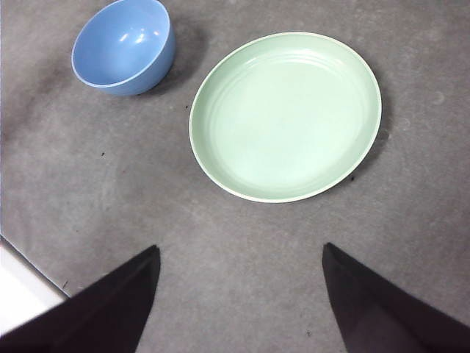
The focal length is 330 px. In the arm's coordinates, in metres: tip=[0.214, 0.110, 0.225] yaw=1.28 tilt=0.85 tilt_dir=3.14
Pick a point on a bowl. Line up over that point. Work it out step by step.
Bowl: pixel (123, 45)
Going straight down, the gripper lands at: (308, 300)
Offset right in the image ≈ -0.223 m
Offset up in the image ≈ 0.331 m
Image right, in the arm's axes = (cos(yaw), sin(yaw)) = (cos(1.28), sin(1.28)) = (0.287, 0.958)
Image up, in the arm's axes = (-sin(yaw), cos(yaw)) = (-0.958, 0.287)
Move = offset right · image right + offset up · image up = -0.223 · (0.287, 0.958) + 0.331 · (-0.958, 0.287) = (-0.381, -0.119) m
Goal = tip + move = (0.214, 0.110) + (-0.381, -0.119) = (-0.167, -0.009) m
Distance to move = √((-0.381)² + (-0.119)²) = 0.399 m
Lined up before the move (within 0.02 m)? 0.399 ≥ 0.02, so no
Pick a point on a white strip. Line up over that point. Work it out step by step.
White strip: pixel (18, 295)
Going straight down, the gripper lands at: (308, 300)
Offset right in the image ≈ -0.327 m
Offset up in the image ≈ 0.010 m
Image right, in the arm's axes = (cos(yaw), sin(yaw)) = (cos(1.28), sin(1.28)) = (0.287, 0.958)
Image up, in the arm's axes = (-sin(yaw), cos(yaw)) = (-0.958, 0.287)
Move = offset right · image right + offset up · image up = -0.327 · (0.287, 0.958) + 0.010 · (-0.958, 0.287) = (-0.103, -0.310) m
Goal = tip + move = (0.214, 0.110) + (-0.103, -0.310) = (0.111, -0.200) m
Distance to move = √((-0.103)² + (-0.310)²) = 0.327 m
Lined up before the move (within 0.02 m)? 0.327 ≥ 0.02, so no
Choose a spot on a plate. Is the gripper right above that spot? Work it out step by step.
Plate: pixel (286, 117)
Going straight down, the gripper lands at: (308, 300)
Offset right in the image ≈ -0.008 m
Offset up in the image ≈ 0.189 m
Image right, in the arm's axes = (cos(yaw), sin(yaw)) = (cos(1.28), sin(1.28)) = (0.287, 0.958)
Image up, in the arm's axes = (-sin(yaw), cos(yaw)) = (-0.958, 0.287)
Move = offset right · image right + offset up · image up = -0.008 · (0.287, 0.958) + 0.189 · (-0.958, 0.287) = (-0.183, 0.047) m
Goal = tip + move = (0.214, 0.110) + (-0.183, 0.047) = (0.031, 0.157) m
Distance to move = √((-0.183)² + 0.047²) = 0.189 m
Lined up (within 0.02 m)? 0.189 ≥ 0.02, so no
